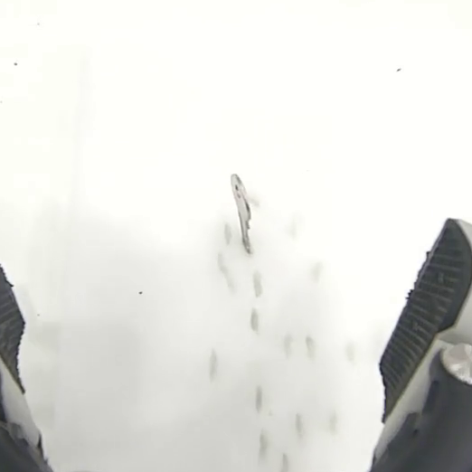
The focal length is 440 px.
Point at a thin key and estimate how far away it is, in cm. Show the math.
Pixel: (237, 184)
Edge pixels: (236, 175), (251, 251)
Apparent span = sqrt((251 - 236)**2 + (251 - 175)**2) = 77 px
Physical span ~ 3.4 cm
Depth = focal length * physical span / apparent span = 440 * 3.4 / 77 = 19.4 cm
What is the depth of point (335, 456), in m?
0.163
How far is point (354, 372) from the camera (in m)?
0.172
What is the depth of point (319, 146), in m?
0.200
